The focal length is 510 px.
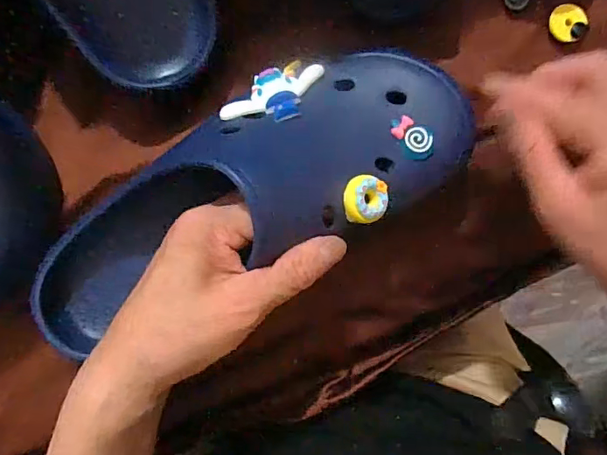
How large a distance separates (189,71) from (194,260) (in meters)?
0.131

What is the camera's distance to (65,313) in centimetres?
28.6

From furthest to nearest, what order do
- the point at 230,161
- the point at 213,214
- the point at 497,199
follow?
the point at 497,199
the point at 230,161
the point at 213,214

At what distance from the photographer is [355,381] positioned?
0.321 meters

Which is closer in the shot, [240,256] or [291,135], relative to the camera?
[240,256]

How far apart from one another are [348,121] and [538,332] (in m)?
0.783

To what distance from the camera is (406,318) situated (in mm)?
326

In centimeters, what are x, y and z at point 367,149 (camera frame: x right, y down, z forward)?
(3.5, -4.2, 27.4)

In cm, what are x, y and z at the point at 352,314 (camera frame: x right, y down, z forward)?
(3.1, 5.5, 31.9)

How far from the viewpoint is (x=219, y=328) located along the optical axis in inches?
8.69

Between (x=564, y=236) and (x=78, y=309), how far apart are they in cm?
26.4

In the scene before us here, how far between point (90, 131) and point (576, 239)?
11.30 inches

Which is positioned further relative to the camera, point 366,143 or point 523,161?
point 366,143

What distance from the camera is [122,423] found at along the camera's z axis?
0.737 feet

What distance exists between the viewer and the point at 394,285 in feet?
1.045

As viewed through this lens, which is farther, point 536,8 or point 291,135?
point 536,8

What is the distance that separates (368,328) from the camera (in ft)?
1.056

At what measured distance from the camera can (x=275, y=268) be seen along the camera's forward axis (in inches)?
9.11

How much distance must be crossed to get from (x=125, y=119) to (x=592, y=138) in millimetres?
266

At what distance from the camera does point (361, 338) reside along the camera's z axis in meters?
0.321

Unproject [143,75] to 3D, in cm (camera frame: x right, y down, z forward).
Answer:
(-9.2, -8.7, 28.9)

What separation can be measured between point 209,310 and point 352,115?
128 millimetres

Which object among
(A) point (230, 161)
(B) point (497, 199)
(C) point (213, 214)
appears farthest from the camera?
(B) point (497, 199)
